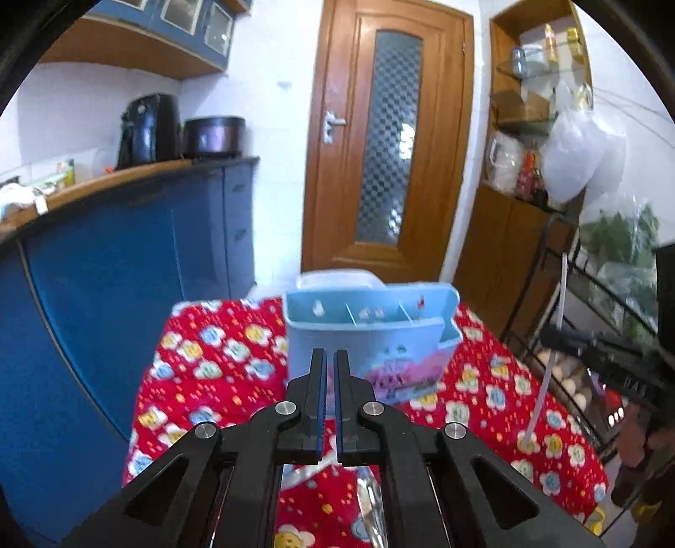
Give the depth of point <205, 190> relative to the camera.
79.9 cm

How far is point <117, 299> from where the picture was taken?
43.4 cm

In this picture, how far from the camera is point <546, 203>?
73.2 cm

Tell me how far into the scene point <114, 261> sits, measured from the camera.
41.3 cm

